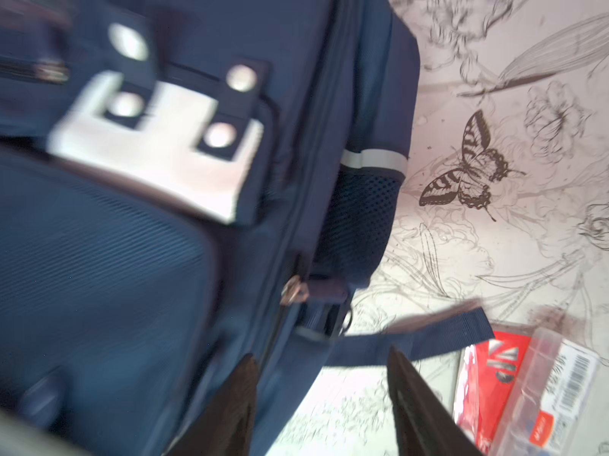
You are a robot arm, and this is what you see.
Less than 180 millimeters between the lens and the surface at (400, 374)?
Answer:
yes
What is the direct line distance between the navy strap at pixel (418, 339) and the surface at (348, 418)? I need it in millimetres. Reply in plain English.
Answer:
It's about 88 millimeters.
Give me the depth of the navy strap at pixel (418, 339). I need it in millimetres. Reply in plain English.
Answer:
That's 209 millimeters.
Please tell me whether the surface at (201, 287) or the surface at (348, 418) is farther from the camera. Reply in plain English.
Answer:
The surface at (348, 418) is deeper.
